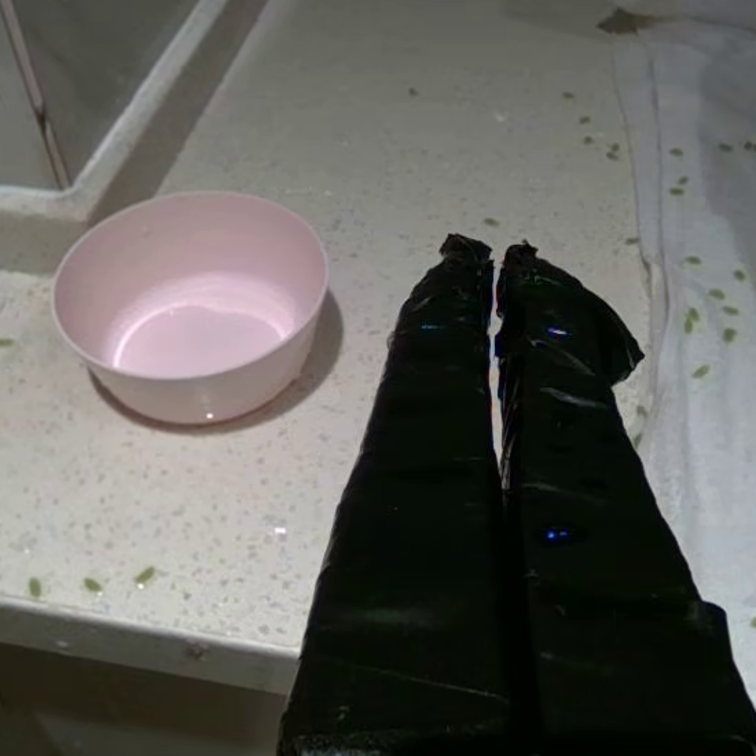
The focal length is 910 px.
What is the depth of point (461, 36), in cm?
63.5
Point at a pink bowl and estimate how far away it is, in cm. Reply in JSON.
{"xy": [193, 281], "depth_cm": 44.0}
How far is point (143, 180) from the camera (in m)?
0.482
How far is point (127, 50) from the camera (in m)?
0.478
